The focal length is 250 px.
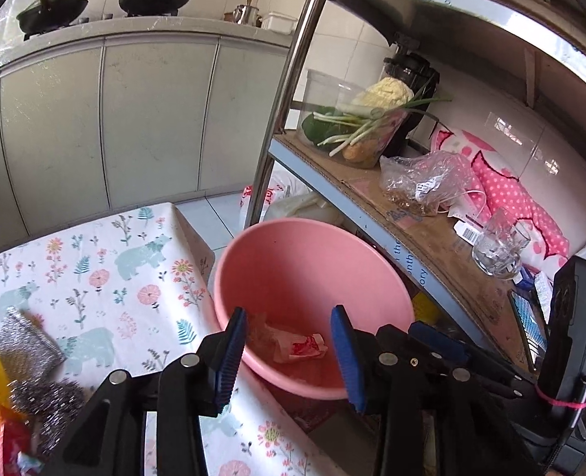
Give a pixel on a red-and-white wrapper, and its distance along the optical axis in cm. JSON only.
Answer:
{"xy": [301, 346], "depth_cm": 39.0}

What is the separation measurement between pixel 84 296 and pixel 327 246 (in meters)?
0.300

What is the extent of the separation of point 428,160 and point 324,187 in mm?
185

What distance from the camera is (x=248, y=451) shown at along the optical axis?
12.6 centimetres

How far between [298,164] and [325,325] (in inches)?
11.70

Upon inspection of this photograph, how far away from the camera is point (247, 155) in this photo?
1.057 m

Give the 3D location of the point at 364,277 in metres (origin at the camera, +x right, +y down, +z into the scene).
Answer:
(0.099, 0.054, 0.335)

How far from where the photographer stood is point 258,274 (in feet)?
1.068

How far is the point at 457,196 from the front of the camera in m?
0.370

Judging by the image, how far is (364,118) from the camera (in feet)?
1.308

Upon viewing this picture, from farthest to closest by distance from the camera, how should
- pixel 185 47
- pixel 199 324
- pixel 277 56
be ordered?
pixel 277 56 → pixel 185 47 → pixel 199 324

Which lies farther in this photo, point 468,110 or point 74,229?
point 468,110

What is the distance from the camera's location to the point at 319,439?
34.3cm

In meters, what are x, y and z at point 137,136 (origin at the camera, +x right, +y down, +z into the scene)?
(-0.529, -0.356, 0.693)

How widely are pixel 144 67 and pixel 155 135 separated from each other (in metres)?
0.259

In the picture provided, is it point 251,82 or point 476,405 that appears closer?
point 476,405

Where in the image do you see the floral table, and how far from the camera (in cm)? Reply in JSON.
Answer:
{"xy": [88, 282], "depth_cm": 18.2}

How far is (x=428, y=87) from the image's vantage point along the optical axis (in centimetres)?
40.9

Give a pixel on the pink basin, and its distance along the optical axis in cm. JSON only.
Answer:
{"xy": [313, 267], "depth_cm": 36.2}

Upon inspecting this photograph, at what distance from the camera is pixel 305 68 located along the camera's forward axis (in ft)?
2.839
